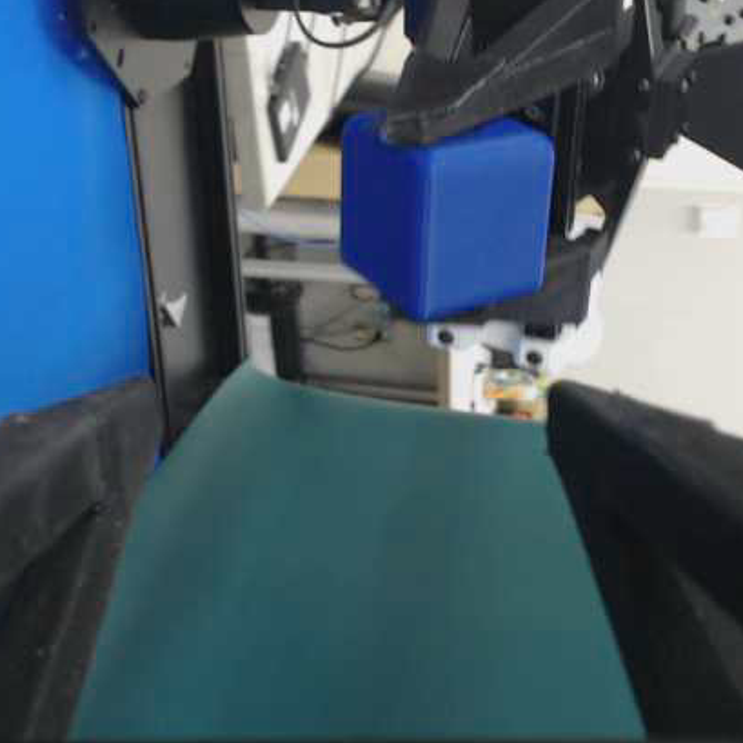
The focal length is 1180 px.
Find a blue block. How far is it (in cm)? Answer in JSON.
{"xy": [445, 220], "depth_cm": 27.3}
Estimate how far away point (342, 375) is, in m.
3.100
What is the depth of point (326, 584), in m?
0.763
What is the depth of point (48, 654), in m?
0.122
